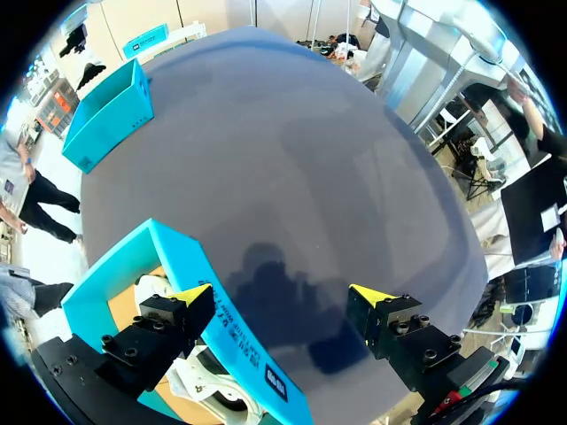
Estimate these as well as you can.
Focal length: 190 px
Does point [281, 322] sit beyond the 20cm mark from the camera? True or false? True
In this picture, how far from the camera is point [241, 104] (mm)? That's 410mm.
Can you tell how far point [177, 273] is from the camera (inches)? About 6.6in.
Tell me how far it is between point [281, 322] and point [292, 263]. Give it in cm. About 10.5cm.
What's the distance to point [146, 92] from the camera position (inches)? Roughly 15.3in from the viewpoint.
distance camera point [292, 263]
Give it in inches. About 12.1in from the camera.
